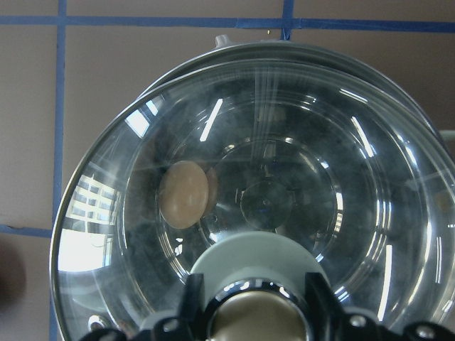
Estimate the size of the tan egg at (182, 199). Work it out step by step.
Physical size: about 5.5 cm
Opposite edges: (179, 228), (187, 161)
Size in the image = sqrt((187 - 179)^2 + (228 - 161)^2) = 67 px
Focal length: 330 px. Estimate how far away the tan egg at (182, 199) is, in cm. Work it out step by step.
Distance = focal length * physical size / size in the image = 330 * 5.5 / 67 = 27.1 cm
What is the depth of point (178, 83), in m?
0.199
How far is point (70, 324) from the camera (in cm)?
19.1
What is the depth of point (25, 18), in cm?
36.2
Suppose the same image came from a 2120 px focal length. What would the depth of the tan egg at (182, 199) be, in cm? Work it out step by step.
Distance = focal length * physical size / size in the image = 2120 * 5.5 / 67 = 174.0 cm
